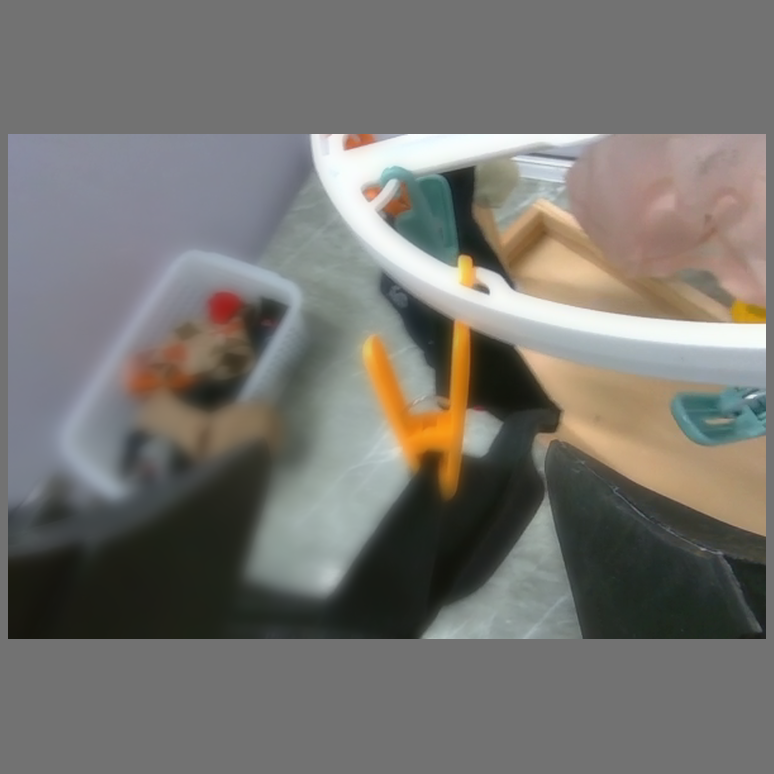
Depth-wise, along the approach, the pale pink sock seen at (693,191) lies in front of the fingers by 0.30 m.
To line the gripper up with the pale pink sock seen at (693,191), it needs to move 0.22 m right.
